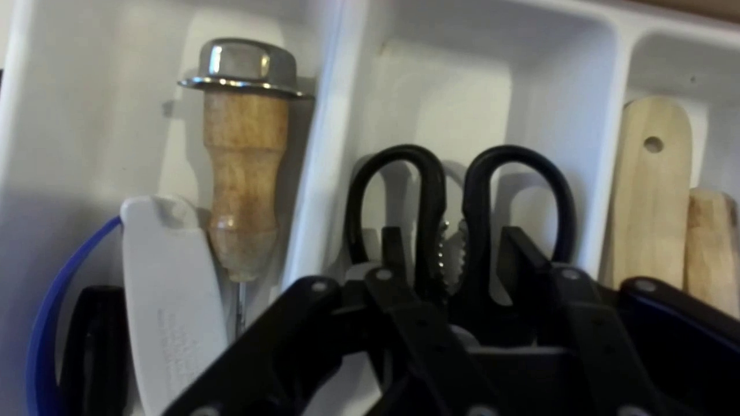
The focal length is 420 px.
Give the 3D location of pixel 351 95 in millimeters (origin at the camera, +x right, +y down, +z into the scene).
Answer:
(-7, -38, 140)

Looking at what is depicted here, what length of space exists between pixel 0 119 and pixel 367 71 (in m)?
0.119

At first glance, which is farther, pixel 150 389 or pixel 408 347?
pixel 150 389

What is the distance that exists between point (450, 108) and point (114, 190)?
14.1cm

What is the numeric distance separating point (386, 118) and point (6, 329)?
0.152m

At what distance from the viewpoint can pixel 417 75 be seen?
0.181 metres

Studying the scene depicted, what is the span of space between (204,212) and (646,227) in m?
0.177

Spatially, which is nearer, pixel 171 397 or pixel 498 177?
pixel 171 397

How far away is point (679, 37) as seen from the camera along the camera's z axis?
0.150m

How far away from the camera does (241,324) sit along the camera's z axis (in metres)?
0.161

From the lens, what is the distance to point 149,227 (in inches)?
5.53

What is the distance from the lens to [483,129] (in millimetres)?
184

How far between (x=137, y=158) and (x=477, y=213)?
13.5cm

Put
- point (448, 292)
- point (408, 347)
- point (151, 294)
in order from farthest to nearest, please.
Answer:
point (448, 292) → point (151, 294) → point (408, 347)

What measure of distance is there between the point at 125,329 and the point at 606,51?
0.665 ft

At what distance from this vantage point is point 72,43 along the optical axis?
0.469 feet

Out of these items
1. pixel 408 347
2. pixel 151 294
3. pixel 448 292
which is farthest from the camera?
pixel 448 292

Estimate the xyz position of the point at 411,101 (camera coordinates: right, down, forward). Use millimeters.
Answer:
(17, -46, 181)

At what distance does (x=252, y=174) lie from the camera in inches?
5.77

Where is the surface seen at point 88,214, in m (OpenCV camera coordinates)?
(-0.109, 0.002, 0.164)

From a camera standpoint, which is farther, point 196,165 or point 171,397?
point 196,165

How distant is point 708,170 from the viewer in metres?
0.191

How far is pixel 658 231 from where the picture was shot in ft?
0.572
